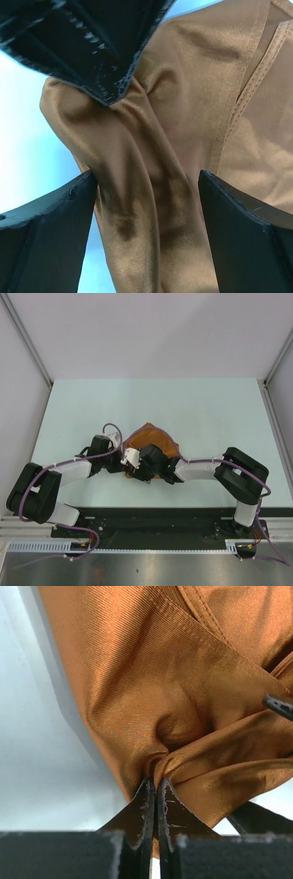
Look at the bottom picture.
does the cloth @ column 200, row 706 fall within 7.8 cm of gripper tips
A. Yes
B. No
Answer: A
